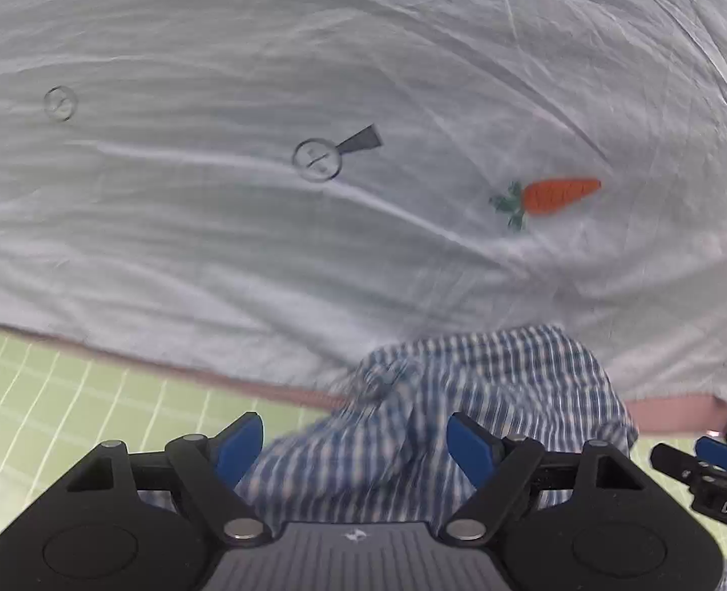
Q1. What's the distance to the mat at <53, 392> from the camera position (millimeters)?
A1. Roughly 224mm from the viewpoint.

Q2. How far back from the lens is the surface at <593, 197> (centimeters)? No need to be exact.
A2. The camera is 19cm from the surface at <593, 197>.

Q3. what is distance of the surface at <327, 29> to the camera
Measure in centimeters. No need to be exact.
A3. Maybe 15cm.

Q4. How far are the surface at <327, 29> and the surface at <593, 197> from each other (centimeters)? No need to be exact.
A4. Straight line: 17cm.

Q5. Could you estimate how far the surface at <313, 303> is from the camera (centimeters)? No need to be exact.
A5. Roughly 26cm.

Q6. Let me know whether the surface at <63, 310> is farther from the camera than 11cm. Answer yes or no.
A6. Yes

